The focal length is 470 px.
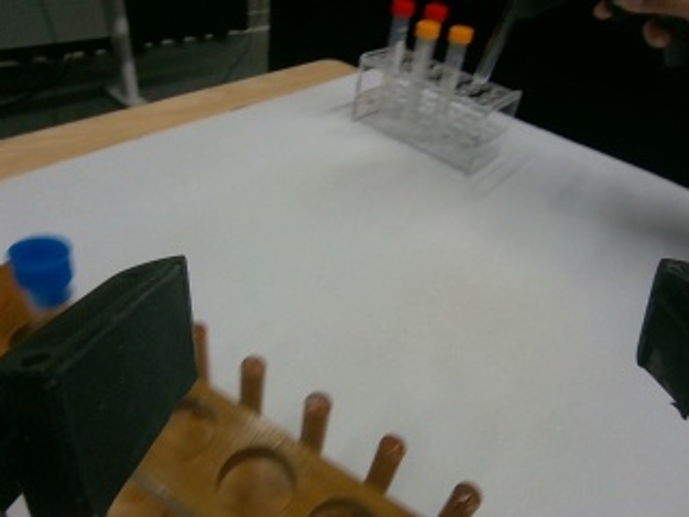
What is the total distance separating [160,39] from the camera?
7.378ft

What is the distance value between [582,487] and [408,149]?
1.180 feet

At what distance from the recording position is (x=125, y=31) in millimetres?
1641

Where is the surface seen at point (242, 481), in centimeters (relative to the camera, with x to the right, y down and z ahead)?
(-3.1, 6.7, 14.2)

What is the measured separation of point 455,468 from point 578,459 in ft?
0.234

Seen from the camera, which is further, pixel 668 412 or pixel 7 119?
pixel 7 119

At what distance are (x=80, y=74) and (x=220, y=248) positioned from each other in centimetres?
199.6

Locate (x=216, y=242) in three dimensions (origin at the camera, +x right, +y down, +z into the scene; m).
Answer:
(-0.093, -0.012, 0.348)

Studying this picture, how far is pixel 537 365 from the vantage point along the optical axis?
11.61 inches

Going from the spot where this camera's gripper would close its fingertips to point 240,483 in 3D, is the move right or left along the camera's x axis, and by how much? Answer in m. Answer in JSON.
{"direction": "left", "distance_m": 0.048}

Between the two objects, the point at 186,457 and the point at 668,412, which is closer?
the point at 186,457

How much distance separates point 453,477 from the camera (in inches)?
9.18

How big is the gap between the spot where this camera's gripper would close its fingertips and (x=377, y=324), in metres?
0.197

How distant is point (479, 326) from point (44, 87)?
2.046 metres

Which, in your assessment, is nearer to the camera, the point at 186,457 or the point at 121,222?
the point at 186,457

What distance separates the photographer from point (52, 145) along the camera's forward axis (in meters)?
0.453

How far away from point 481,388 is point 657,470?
0.341 feet

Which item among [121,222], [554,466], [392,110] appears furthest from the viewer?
[392,110]

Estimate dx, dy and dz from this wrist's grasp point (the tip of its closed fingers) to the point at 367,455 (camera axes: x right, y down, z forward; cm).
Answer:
(-0.5, 9.3, 12.5)

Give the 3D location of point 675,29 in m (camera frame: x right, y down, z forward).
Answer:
(0.263, -0.183, 0.354)

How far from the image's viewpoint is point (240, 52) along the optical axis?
94.17 inches

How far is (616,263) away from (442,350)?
0.205m

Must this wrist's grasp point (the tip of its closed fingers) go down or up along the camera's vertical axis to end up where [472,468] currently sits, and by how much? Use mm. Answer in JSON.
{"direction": "down", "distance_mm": 101}

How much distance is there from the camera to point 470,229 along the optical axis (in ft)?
1.320

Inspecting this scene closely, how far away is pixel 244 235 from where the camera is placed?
0.358m

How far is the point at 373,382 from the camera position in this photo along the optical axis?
0.891 ft

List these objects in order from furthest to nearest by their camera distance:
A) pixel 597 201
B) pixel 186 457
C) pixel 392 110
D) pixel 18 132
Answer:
pixel 18 132 > pixel 392 110 > pixel 597 201 > pixel 186 457
